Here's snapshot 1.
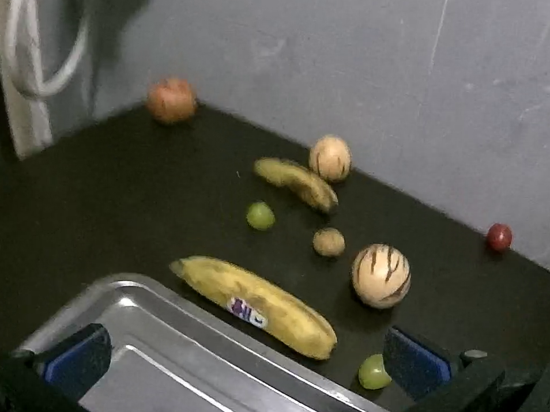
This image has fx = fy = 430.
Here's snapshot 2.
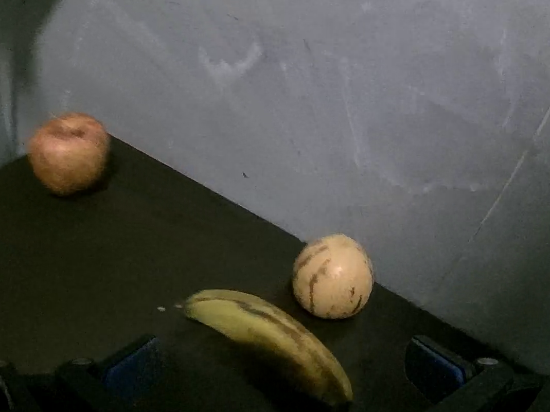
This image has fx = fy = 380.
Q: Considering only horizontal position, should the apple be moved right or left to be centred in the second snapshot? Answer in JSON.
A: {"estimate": "right"}
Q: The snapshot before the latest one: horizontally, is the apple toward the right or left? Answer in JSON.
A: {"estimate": "left"}
